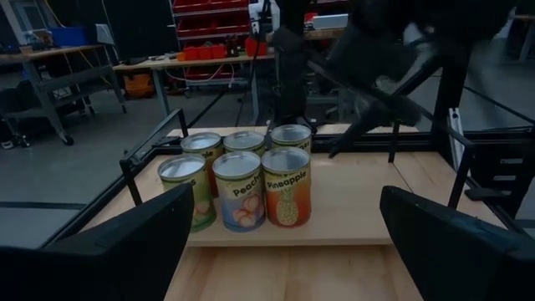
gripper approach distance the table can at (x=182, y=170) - 9.4 in.
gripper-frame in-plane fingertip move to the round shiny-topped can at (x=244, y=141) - Left by 2.0 in, down by 2.9 in.
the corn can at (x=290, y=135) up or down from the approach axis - Down.
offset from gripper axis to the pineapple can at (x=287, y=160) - Right by 0.5 in, down by 3.1 in.
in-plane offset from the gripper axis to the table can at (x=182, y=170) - Left by 5.0 in, down by 3.6 in.
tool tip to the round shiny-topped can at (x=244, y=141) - 12.7 in.
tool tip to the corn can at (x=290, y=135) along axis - 12.9 in.
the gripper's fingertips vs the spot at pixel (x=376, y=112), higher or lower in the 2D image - Lower.
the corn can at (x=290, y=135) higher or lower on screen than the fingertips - Higher.
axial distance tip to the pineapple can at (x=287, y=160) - 9.7 in.
